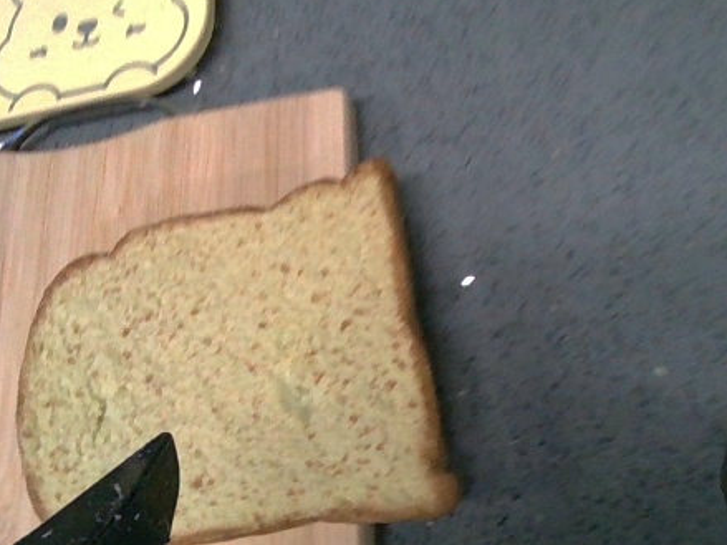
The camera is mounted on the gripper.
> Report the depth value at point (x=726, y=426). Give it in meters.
0.197
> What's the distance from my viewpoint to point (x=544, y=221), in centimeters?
23.3
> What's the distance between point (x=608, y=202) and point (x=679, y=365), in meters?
0.061
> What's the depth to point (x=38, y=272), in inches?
10.5
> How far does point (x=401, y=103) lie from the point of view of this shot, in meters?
0.264
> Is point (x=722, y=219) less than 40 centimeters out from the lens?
Yes.
